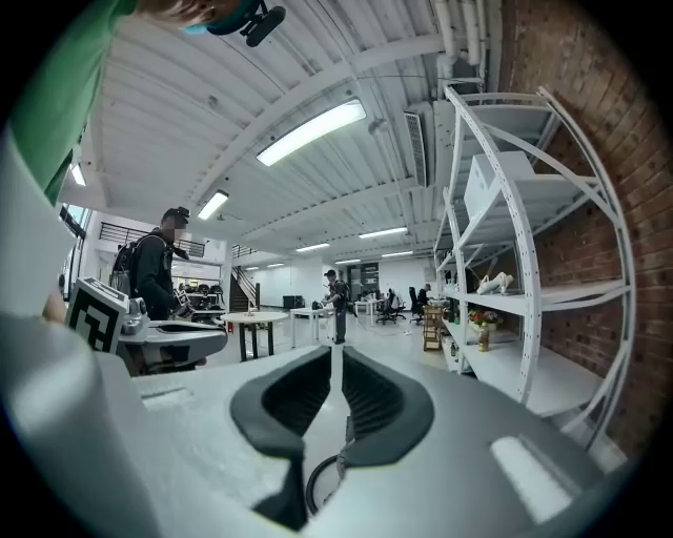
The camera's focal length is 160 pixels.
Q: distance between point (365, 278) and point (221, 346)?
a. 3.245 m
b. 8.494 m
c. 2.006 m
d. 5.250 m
d
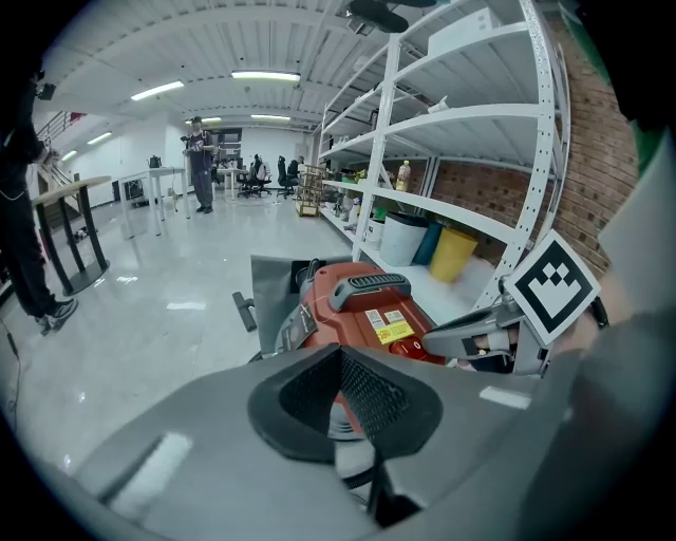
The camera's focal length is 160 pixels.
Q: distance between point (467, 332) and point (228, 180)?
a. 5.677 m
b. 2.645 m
a
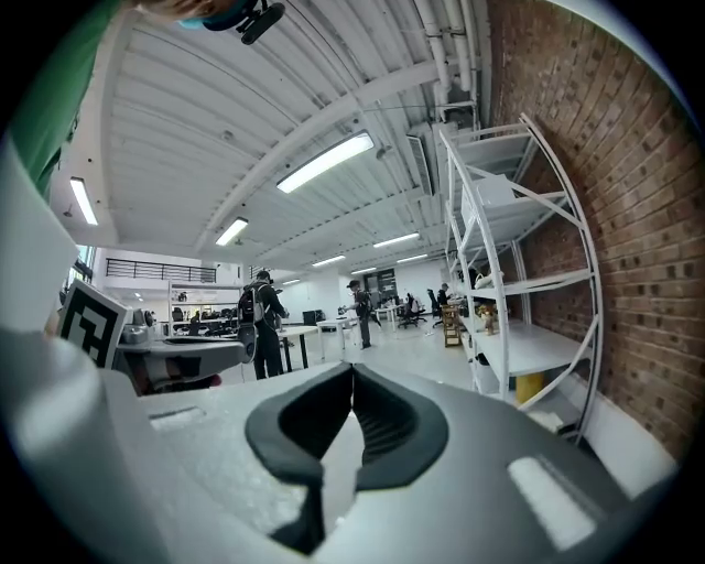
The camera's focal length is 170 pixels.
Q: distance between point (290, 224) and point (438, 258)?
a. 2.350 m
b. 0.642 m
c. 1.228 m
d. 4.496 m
d
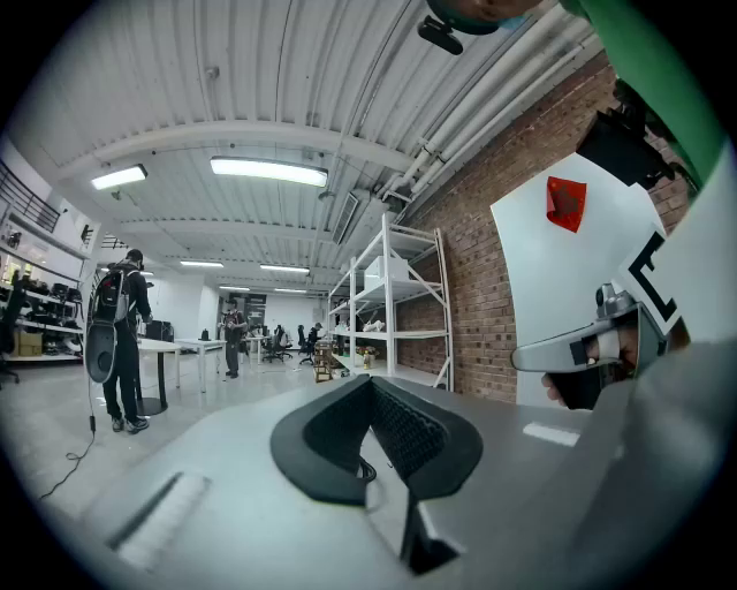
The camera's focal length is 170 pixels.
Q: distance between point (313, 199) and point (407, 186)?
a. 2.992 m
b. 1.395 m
b
